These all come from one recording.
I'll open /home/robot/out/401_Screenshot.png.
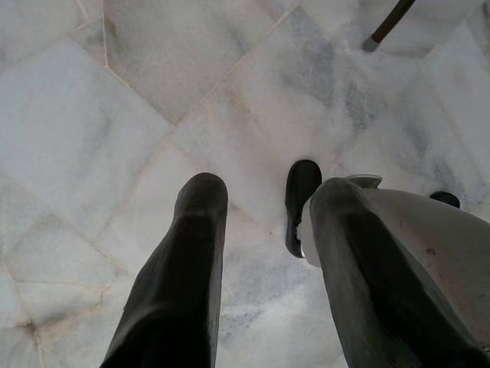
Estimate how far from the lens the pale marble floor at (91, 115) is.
59.4 cm or so.

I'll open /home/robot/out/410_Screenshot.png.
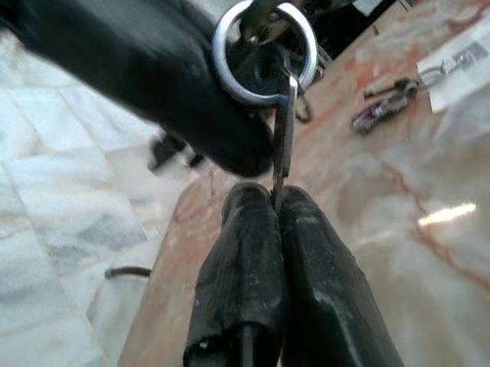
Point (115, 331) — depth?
About 77.1 cm from the camera.

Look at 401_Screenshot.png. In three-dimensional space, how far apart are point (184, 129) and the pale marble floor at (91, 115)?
18.0 cm

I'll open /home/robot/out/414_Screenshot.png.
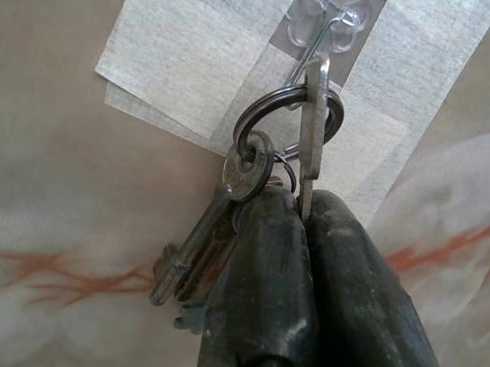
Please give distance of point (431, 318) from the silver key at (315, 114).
They're about 13.5 cm apart.

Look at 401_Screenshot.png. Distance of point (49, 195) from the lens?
60.8 cm.

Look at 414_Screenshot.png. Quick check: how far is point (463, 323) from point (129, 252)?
Just about 16.3 cm.

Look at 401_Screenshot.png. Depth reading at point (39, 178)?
Somewhere near 60.3 cm.

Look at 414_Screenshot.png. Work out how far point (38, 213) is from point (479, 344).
Looks like 21.5 cm.

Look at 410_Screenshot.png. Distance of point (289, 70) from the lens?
Approximately 8.7 cm.

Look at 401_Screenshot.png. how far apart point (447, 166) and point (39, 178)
I get 82.8 cm.

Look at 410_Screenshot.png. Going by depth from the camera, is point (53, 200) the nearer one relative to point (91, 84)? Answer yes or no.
no

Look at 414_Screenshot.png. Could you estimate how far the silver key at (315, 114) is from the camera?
I'd say 9.1 cm.

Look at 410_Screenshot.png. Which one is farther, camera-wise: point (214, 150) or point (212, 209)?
Point (212, 209), by depth.

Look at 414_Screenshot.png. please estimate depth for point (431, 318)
I'd estimate 17.2 cm.

